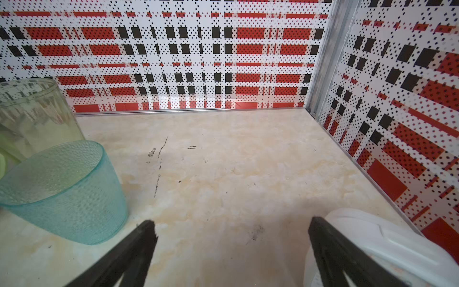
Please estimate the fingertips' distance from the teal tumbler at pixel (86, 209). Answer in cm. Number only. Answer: 15.4
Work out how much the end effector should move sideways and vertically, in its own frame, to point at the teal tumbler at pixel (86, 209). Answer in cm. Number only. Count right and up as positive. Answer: -14.1, -3.7
